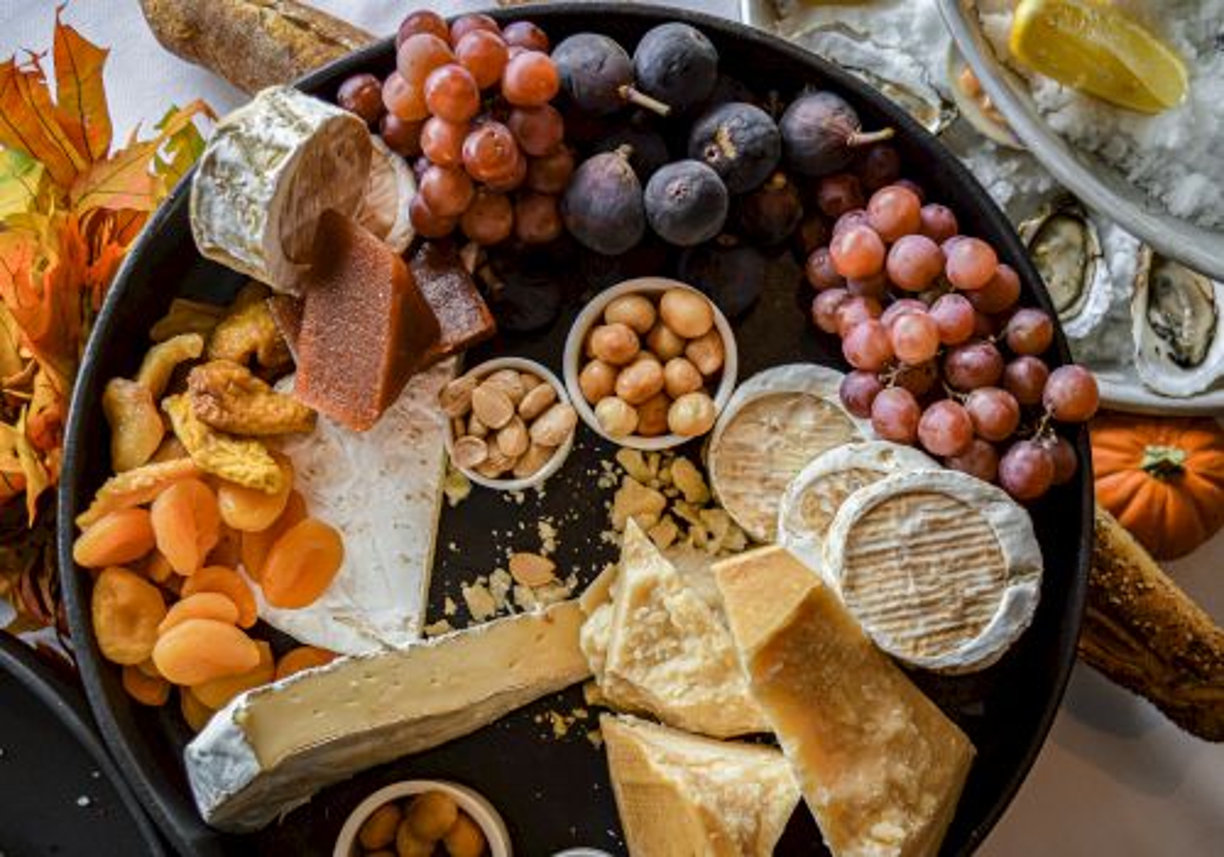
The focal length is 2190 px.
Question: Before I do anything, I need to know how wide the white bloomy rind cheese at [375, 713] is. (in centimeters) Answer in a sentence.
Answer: To fit around the white bloomy rind cheese at [375, 713], the fingers should spread 3.8 centimeters.

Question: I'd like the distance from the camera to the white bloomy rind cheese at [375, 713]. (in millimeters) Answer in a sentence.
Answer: From the lens, the white bloomy rind cheese at [375, 713] is about 796 millimeters away.

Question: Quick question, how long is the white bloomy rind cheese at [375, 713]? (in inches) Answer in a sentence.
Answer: The actual length of the white bloomy rind cheese at [375, 713] is close to 5.9 inches.

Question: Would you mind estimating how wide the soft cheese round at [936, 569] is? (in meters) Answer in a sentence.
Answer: From the image, the width of the soft cheese round at [936, 569] is estimated at 0.078 meters.

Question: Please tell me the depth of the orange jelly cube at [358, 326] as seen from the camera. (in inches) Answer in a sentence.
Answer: The orange jelly cube at [358, 326] appears at a camera distance of 30.9 inches.

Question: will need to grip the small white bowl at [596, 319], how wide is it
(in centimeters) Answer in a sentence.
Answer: Width-wise, the small white bowl at [596, 319] comes in at 6.4 centimeters.

